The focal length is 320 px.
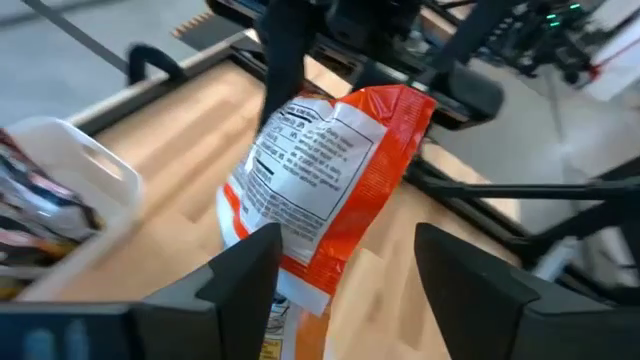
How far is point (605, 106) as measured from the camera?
4.800 m

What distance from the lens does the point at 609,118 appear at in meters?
4.502

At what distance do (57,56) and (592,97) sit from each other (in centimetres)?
623.3

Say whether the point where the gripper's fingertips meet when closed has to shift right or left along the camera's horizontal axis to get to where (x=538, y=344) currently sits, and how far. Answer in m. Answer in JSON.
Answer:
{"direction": "right", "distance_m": 0.027}

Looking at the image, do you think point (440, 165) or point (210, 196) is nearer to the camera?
point (210, 196)

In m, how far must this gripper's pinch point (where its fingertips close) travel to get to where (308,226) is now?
0.016

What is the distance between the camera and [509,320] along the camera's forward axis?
63 millimetres

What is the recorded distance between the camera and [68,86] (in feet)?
4.795

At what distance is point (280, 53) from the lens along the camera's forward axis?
16.8 cm

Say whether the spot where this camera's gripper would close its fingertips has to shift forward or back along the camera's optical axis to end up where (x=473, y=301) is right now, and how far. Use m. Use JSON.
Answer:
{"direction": "back", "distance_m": 0.036}

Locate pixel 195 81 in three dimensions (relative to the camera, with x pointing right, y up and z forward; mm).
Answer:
(-228, 183, 582)

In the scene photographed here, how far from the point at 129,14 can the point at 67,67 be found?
0.608 meters

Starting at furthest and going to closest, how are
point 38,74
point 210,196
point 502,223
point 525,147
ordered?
point 525,147 > point 38,74 > point 502,223 > point 210,196

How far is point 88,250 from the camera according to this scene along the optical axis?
1.073 ft

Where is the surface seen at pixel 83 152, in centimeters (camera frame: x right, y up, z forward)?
(-27.4, 3.5, 36.8)

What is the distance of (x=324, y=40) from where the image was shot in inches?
7.16

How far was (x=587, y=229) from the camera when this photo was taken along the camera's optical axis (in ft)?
1.846

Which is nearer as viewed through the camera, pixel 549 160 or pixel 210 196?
pixel 210 196

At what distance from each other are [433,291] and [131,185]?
37.0 cm

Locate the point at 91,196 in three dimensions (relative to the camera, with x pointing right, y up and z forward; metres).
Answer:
(-0.283, -0.017, 0.394)

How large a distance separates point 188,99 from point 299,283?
51.5 centimetres

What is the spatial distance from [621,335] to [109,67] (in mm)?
2027

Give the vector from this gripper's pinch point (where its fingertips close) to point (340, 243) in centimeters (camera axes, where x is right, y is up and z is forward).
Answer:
(-0.4, -0.3, 0.6)

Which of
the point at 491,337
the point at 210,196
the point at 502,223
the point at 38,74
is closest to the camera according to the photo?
the point at 491,337

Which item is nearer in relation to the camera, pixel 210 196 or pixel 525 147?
pixel 210 196

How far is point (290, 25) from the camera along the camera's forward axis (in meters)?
0.163

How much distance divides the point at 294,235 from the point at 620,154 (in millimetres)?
5196
